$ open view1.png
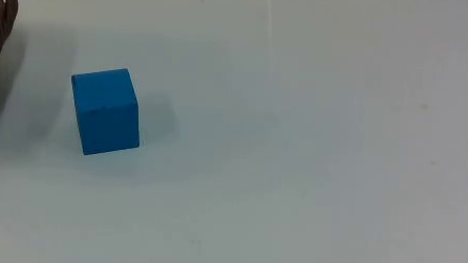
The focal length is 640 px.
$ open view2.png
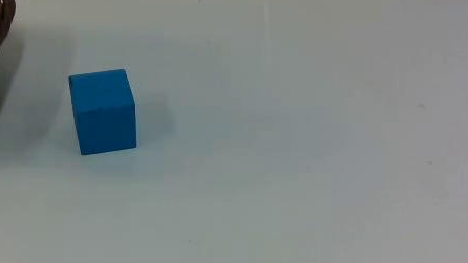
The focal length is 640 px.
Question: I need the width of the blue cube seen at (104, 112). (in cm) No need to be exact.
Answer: 5

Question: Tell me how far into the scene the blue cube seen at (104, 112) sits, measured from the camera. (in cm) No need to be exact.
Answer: 51

